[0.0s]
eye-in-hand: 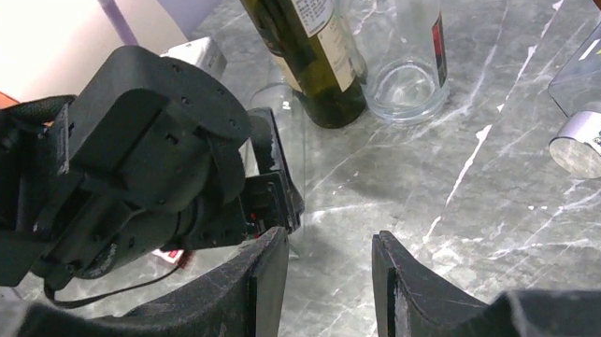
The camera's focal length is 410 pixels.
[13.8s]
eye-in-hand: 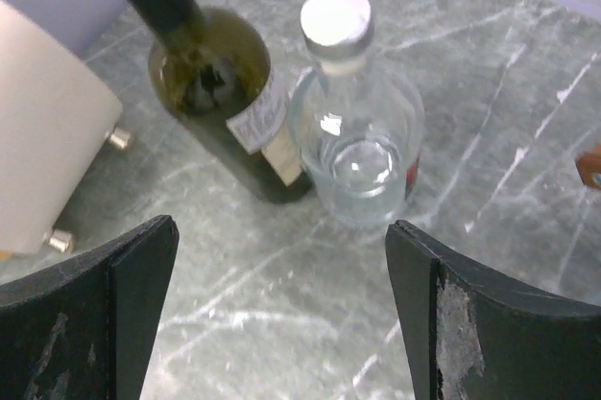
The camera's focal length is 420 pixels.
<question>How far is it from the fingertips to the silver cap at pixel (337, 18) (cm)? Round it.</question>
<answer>Approximately 10 cm.</answer>
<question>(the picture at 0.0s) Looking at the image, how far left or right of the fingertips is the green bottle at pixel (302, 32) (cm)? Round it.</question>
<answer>3 cm left or so.</answer>
